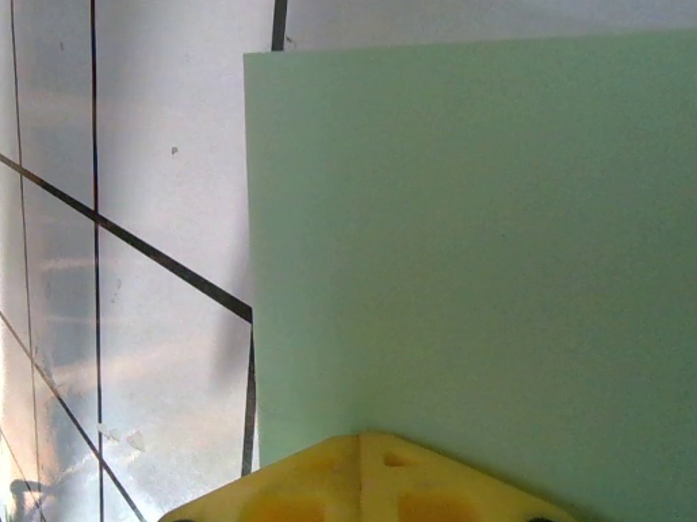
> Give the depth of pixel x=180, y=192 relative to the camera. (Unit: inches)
5.4 inches
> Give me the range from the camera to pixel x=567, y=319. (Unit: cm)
6.6 centimetres
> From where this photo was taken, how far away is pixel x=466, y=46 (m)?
0.072 metres
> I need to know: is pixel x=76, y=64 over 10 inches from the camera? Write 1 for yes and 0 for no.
0
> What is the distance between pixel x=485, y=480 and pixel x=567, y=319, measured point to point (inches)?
1.0 inches
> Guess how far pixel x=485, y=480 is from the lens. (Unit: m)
0.072 metres
